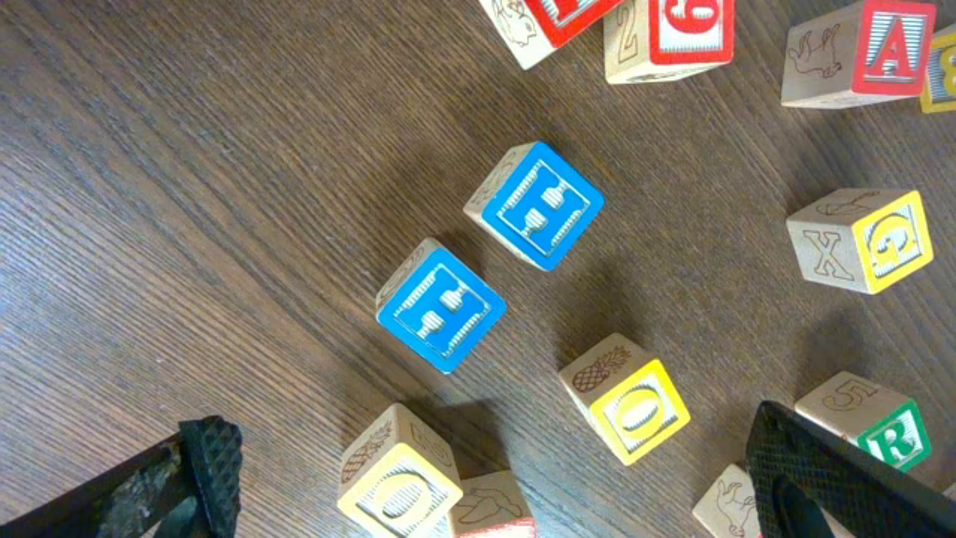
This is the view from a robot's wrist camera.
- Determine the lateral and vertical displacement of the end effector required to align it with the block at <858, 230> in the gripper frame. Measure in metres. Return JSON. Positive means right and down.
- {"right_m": 0.140, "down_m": -0.008}
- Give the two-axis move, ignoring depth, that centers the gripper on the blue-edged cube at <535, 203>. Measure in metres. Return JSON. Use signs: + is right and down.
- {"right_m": 0.018, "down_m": -0.025}
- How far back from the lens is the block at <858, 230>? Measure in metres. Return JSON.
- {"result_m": 0.176}
